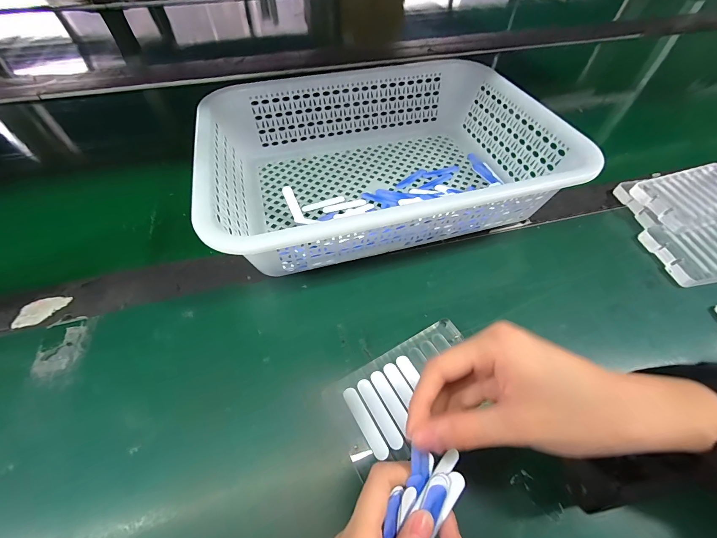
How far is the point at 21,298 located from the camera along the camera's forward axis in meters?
0.281

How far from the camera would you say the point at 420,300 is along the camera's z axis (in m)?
0.283

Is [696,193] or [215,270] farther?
[696,193]

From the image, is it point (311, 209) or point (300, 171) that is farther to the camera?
point (300, 171)

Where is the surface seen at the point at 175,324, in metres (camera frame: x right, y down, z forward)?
(-0.159, 0.048, 0.264)

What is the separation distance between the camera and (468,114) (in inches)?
16.67

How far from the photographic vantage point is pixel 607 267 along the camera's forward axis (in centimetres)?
31.0

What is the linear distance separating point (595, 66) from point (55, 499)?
2.170 meters

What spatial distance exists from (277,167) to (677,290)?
45.0 cm

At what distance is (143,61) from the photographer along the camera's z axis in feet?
2.862

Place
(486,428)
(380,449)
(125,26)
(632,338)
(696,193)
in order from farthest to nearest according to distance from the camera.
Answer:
(125,26) → (696,193) → (632,338) → (380,449) → (486,428)

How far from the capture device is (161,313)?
268 millimetres

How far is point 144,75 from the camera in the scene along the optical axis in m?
0.880

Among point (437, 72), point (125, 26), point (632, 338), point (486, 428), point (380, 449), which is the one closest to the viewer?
point (486, 428)

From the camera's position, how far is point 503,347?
0.489 feet

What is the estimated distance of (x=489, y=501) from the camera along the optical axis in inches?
7.88

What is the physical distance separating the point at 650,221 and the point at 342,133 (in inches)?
14.75

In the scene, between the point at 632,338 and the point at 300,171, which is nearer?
the point at 632,338

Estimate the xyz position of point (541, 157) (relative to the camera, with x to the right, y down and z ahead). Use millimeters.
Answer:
(197, -120, 329)

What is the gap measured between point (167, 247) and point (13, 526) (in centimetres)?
22.3

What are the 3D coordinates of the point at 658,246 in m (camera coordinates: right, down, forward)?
(0.304, -0.023, 0.309)

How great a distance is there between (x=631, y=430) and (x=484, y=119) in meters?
0.380

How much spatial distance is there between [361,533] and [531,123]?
0.392 meters
